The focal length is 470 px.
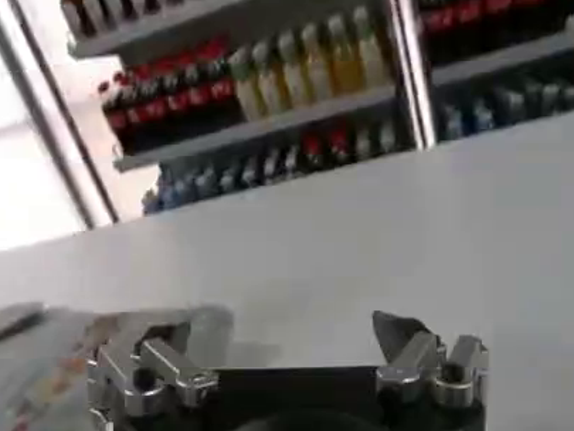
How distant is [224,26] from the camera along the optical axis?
1.589m

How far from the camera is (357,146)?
1375mm

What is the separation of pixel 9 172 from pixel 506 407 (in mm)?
2632

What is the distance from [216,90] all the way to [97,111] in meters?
0.980

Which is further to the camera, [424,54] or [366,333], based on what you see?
[424,54]

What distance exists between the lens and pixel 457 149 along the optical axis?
22.35 inches

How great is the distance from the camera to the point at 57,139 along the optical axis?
7.194 ft

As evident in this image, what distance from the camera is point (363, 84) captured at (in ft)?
4.283

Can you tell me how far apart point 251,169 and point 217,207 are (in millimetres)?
869

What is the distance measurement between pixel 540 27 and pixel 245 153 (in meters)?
0.929

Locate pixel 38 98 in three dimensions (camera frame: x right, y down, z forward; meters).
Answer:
(-1.145, -0.538, 2.130)

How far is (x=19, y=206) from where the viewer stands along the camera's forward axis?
2.437 m

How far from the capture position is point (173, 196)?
152.5 cm

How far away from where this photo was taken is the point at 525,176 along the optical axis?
1.495ft

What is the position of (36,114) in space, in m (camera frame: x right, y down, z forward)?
(-1.169, -0.471, 2.148)

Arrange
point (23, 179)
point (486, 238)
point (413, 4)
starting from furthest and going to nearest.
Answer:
point (23, 179) → point (413, 4) → point (486, 238)

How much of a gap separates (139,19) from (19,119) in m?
1.239

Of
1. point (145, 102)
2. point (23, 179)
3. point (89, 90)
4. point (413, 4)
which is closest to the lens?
point (413, 4)

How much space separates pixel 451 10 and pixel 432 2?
0.167 feet

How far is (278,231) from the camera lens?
1.670ft

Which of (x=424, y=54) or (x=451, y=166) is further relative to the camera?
(x=424, y=54)

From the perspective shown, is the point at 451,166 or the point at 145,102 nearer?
the point at 451,166

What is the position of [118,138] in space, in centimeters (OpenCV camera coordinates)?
(-54.0, -24.6, 148.7)
